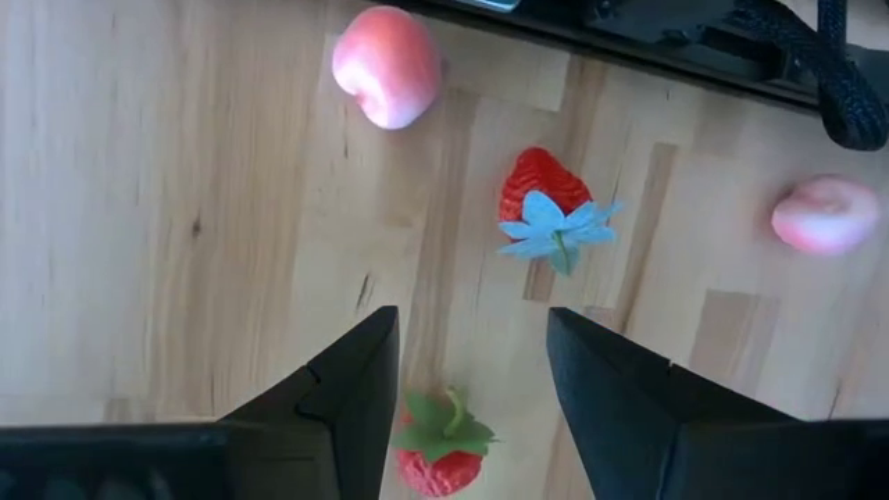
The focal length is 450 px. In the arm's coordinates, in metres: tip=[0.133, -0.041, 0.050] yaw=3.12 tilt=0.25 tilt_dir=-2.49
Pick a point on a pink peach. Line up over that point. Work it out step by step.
Pink peach: pixel (386, 84)
Where the gripper would land: (437, 264)
Gap right in the picture ≈ -0.019 m
Gap up in the picture ≈ 0.061 m
Picture right, in the arm's axes = (cos(yaw), sin(yaw)) = (cos(3.12), sin(3.12)) = (-1.000, 0.022)
Picture up, in the arm's axes = (-sin(yaw), cos(yaw)) = (-0.022, -1.000)
Move = gap right · picture right + gap up · picture up = -0.019 · (-1.000, 0.022) + 0.061 · (-0.022, -1.000) = (0.018, -0.061) m
New position = tip + move = (0.133, -0.041) + (0.018, -0.061) = (0.151, -0.102) m
Distance to move = √(0.018² + (-0.061)²) = 0.064 m
Already lined up (within 0.02 m)? 0.064 ≥ 0.02, so no
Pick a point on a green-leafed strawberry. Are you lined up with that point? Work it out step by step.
Green-leafed strawberry: pixel (445, 452)
Where the gripper would land: (437, 264)
Gap right in the picture ≈ -0.003 m
Gap up in the picture ≈ -0.061 m
Picture right, in the arm's axes = (cos(yaw), sin(yaw)) = (cos(3.12), sin(3.12)) = (-1.000, 0.022)
Picture up, in the arm's axes = (-sin(yaw), cos(yaw)) = (-0.022, -1.000)
Move = gap right · picture right + gap up · picture up = -0.003 · (-1.000, 0.022) + (-0.061) · (-0.022, -1.000) = (0.004, 0.061) m
New position = tip + move = (0.133, -0.041) + (0.004, 0.061) = (0.137, 0.020) m
Distance to move = √(0.004² + 0.061²) = 0.061 m
Lined up (within 0.02 m)? 0.061 ≥ 0.02, so no
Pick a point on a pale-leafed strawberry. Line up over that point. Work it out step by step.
Pale-leafed strawberry: pixel (547, 195)
Where the gripper would land: (437, 264)
Gap right in the picture ≈ 0.030 m
Gap up in the picture ≈ 0.028 m
Picture right, in the arm's axes = (cos(yaw), sin(yaw)) = (cos(3.12), sin(3.12)) = (-1.000, 0.022)
Picture up, in the arm's axes = (-sin(yaw), cos(yaw)) = (-0.022, -1.000)
Move = gap right · picture right + gap up · picture up = 0.030 · (-1.000, 0.022) + 0.028 · (-0.022, -1.000) = (-0.031, -0.027) m
New position = tip + move = (0.133, -0.041) + (-0.031, -0.027) = (0.102, -0.068) m
Distance to move = √((-0.031)² + (-0.027)²) = 0.041 m
Already lined up (within 0.02 m)? 0.041 ≥ 0.02, so no
